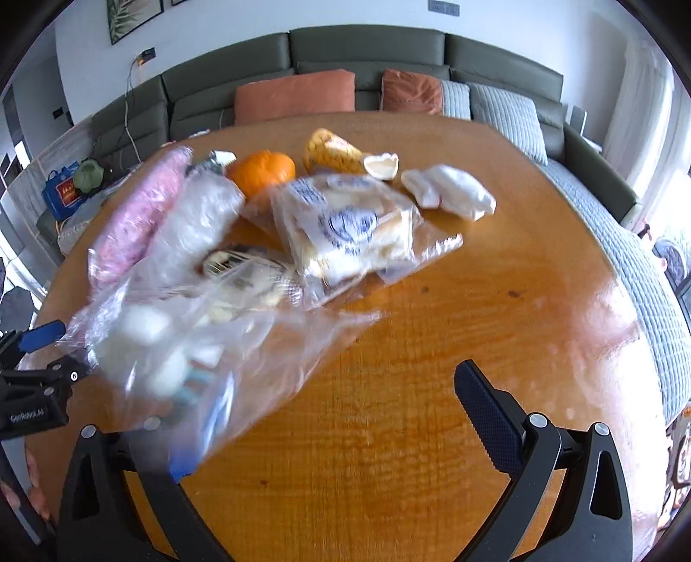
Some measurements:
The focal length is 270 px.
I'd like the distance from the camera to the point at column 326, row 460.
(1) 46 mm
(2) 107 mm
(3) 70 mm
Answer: (2)
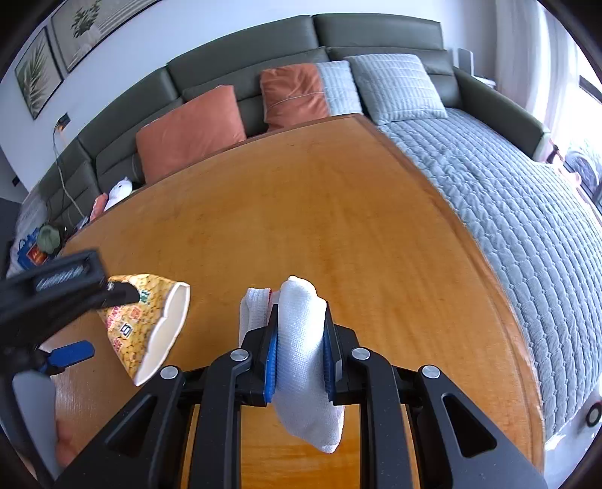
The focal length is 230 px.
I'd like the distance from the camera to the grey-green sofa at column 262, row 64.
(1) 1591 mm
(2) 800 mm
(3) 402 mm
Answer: (2)
